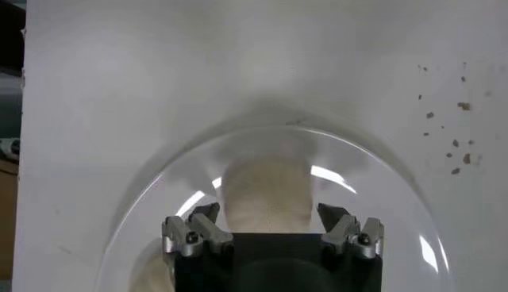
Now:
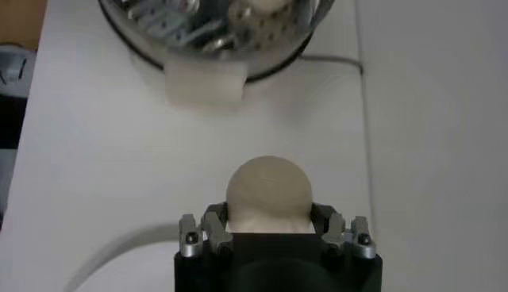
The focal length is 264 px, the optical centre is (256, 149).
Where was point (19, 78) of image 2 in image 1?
out of view
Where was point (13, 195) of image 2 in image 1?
[34, 68]
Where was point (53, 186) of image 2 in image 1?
[87, 54]
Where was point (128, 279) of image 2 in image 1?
[214, 191]
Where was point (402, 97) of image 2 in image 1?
out of view
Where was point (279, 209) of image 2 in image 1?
moved
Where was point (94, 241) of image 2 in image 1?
[156, 136]
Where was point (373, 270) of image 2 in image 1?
on the gripper
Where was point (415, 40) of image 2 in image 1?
out of view
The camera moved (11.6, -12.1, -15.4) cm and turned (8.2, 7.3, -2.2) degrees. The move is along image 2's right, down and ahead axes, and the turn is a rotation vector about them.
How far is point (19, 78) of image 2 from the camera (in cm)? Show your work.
Match in image 1: out of view, so can't triangulate
Depth ≈ 88.7 cm
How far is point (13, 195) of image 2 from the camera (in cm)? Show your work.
Match in image 1: (34, 68)
Lens distortion: small
Corrected for the turn = (34, 68) rotated by (-8.2, -7.3, 2.2) degrees = (-17, 91)
Shift in y = 91 - 195 = -104 px
Pixels from centre = 91 - 149 = -58 px
Depth = (focal length × move down - pixels from centre × move ahead) / shift = (264 × (-12.1) - (-58) × (-15.4)) / (-104) = (-3194.4 - 893.2) / (-104) = -4087.6 / (-104) = 39.3 cm
